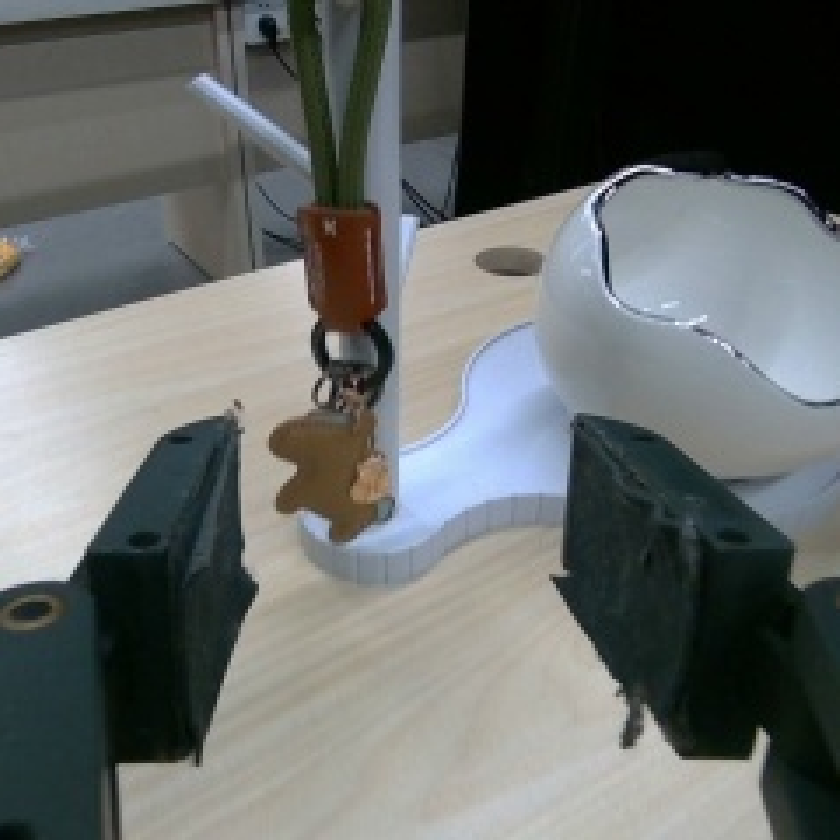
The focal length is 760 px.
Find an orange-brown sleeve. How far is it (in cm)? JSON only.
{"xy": [341, 264], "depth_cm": 20.7}
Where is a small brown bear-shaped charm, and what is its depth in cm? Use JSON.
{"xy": [327, 470], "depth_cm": 24.9}
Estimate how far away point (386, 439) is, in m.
0.265
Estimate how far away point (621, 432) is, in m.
0.102
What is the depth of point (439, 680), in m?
0.242
